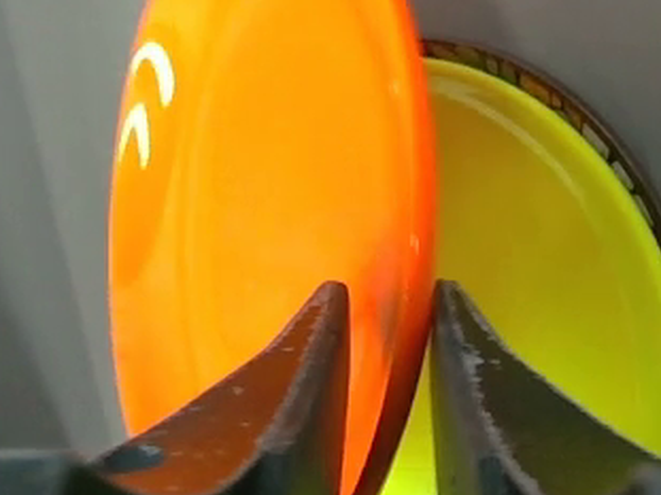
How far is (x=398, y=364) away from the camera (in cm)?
12.7

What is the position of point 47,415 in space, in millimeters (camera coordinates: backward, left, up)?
(-322, 103, -61)

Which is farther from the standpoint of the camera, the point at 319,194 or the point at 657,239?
the point at 319,194

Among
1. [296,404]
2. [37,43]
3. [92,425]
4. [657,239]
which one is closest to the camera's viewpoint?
[296,404]

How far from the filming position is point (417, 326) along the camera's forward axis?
12.7 cm

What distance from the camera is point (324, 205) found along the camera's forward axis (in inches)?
7.12

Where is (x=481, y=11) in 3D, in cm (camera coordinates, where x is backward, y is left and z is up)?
(-20.7, -3.9, 6.0)

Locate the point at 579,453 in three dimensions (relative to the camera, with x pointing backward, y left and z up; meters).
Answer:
(-0.075, -0.023, -0.019)

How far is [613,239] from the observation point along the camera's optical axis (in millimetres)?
165

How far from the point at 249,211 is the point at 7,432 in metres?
0.187

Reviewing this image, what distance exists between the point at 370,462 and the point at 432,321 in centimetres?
2.4

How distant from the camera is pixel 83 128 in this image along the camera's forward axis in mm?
309

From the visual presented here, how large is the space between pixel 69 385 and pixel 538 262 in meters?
0.198

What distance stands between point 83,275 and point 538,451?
25.6 centimetres

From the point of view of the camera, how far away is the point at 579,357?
175 millimetres

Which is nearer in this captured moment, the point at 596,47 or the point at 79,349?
the point at 596,47

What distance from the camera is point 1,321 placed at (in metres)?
0.341

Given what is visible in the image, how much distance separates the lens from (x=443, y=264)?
196 mm

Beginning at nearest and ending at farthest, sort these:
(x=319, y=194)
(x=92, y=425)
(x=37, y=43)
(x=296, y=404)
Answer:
(x=296, y=404), (x=319, y=194), (x=92, y=425), (x=37, y=43)

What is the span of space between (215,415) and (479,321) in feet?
0.147

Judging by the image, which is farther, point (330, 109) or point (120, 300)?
point (120, 300)

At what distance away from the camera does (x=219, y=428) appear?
0.280 ft
